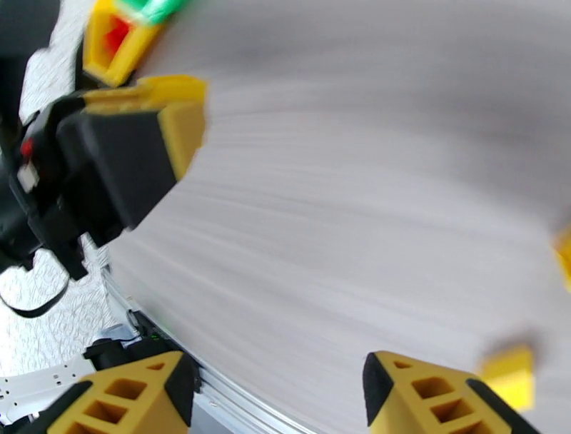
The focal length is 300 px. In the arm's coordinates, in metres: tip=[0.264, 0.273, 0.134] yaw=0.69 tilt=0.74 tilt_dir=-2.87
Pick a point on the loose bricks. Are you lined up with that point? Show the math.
Loose bricks: at (509, 372)
Where the gripper would land if it went straight down: (409, 267)
Error right in the image ≈ 0.088 m
Error up in the image ≈ -0.048 m
Image right, in the arm's axes = (cos(yaw), sin(yaw)) = (cos(0.69), sin(0.69)) = (0.771, 0.637)
Image up, in the arm's axes = (-sin(yaw), cos(yaw)) = (-0.637, 0.771)
Move = error right * image right + error up * image up = 0.088 * (0.771, 0.637) + (-0.048) * (-0.637, 0.771) = (0.098, 0.019) m
Goal = tip + move = (0.264, 0.273) + (0.098, 0.019) = (0.362, 0.292) m
Distance to move = sqrt(0.098^2 + 0.019^2) = 0.100 m
Lined up (within 0.02 m)? 0.100 >= 0.02, so no
